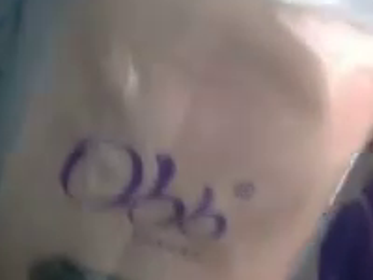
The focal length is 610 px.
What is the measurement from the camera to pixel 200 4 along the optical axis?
0.276 ft

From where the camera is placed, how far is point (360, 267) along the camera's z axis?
214 mm

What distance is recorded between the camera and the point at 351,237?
0.22 meters

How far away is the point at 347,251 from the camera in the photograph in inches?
8.77

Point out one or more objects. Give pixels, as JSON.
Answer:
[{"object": "pack", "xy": [191, 228]}]
